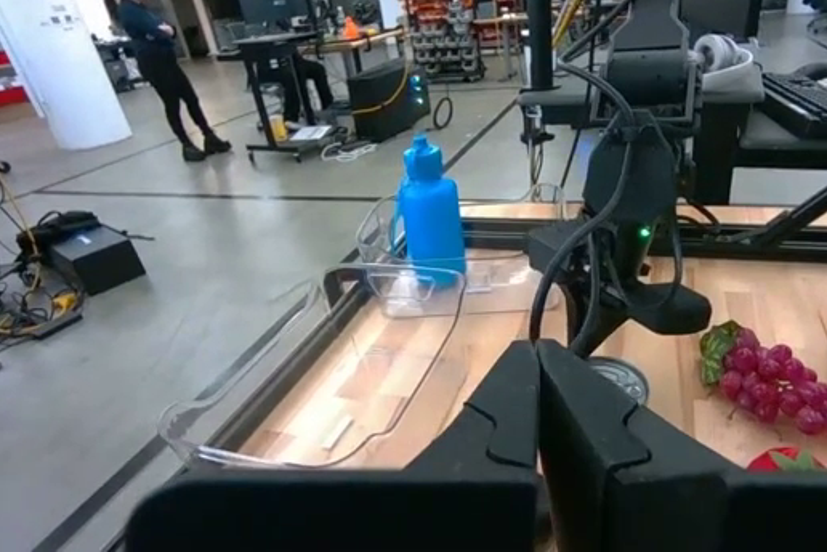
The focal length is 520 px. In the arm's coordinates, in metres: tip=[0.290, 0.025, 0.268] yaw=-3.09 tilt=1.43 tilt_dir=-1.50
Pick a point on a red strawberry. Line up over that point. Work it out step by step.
Red strawberry: at (781, 458)
Going straight down, the gripper lands: below the picture
Gap right in the picture ≈ 0.165 m
Gap up in the picture ≈ 0.162 m
Picture right, in the arm's axes = (cos(yaw), sin(yaw)) = (cos(-3.09), sin(-3.09)) = (-0.999, -0.052)
Picture up, in the arm's axes = (-sin(yaw), cos(yaw)) = (0.052, -0.999)
Move = gap right × picture right + gap up × picture up = 0.165 × (-0.999, -0.052) + 0.162 × (0.052, -0.999) = (-0.156, -0.170) m
New position = tip + move = (0.290, 0.025) + (-0.156, -0.170) = (0.134, -0.145) m
Distance to move = √((-0.156)² + (-0.170)²) = 0.231 m
Lined up before the move (within 0.02 m)? 0.231 ≥ 0.02, so no
